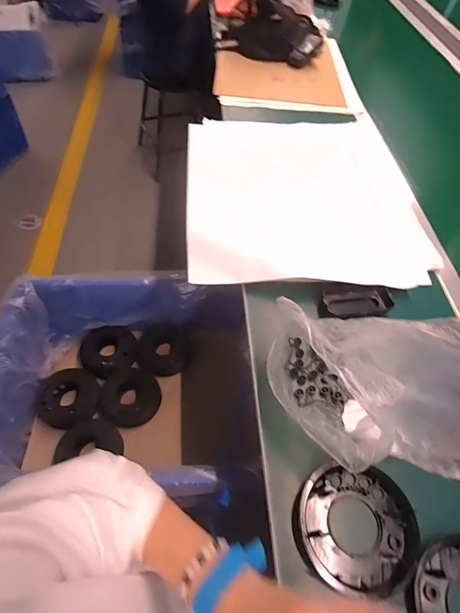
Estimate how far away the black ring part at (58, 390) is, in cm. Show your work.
Endpoints: (36, 399), (98, 399)
Real size ≈ 13.9 cm
Size in pixels = 98 - 36 = 62 px
Focal length ≈ 360 px
Depth = focal length * real size / size in pixels = 360 * 13.9 / 62 = 80.7 cm
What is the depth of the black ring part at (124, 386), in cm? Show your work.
Endpoints: (98, 399), (161, 399)
Real size ≈ 14.5 cm
Size in pixels = 161 - 98 = 63 px
Depth = focal length * real size / size in pixels = 360 * 14.5 / 63 = 82.9 cm
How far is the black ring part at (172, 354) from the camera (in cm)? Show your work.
Endpoints: (136, 350), (190, 350)
Real size ≈ 13.1 cm
Size in pixels = 190 - 136 = 54 px
Depth = focal length * real size / size in pixels = 360 * 13.1 / 54 = 87.3 cm
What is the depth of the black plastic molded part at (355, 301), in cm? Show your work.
Endpoints: (319, 299), (394, 305)
Real size ≈ 12.1 cm
Size in pixels = sqrt((394 - 319)^2 + (305 - 299)^2) = 75 px
Depth = focal length * real size / size in pixels = 360 * 12.1 / 75 = 58.1 cm
